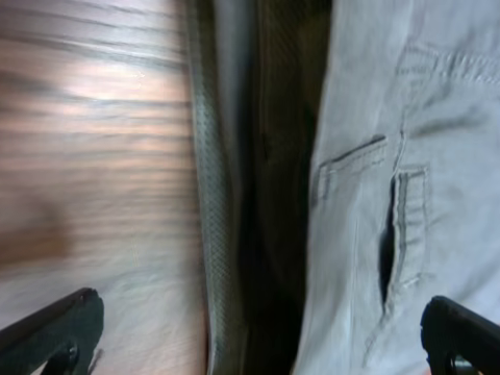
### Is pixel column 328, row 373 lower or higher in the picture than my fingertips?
Lower

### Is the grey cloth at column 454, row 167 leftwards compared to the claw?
No

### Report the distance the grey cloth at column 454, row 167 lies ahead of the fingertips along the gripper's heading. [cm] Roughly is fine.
13

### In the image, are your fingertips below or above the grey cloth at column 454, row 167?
Below

